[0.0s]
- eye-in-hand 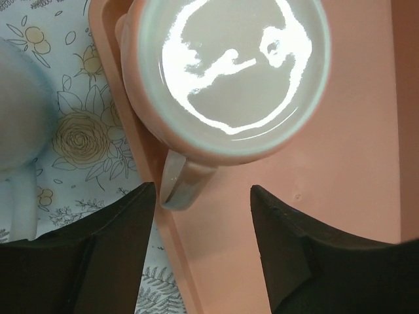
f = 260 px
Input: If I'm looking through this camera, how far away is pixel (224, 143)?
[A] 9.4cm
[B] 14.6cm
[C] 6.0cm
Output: A
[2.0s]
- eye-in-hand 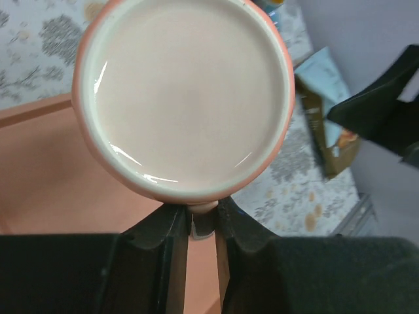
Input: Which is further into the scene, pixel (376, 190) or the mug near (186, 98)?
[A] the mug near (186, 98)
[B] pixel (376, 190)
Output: B
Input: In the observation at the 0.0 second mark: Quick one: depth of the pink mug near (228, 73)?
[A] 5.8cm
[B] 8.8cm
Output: B
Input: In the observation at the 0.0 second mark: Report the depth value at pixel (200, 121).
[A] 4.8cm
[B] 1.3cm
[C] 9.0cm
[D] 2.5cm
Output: C
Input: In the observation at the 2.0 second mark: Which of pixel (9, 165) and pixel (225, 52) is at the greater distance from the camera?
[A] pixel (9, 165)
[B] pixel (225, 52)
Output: A
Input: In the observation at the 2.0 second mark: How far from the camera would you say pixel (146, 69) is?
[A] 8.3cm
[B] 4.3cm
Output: A
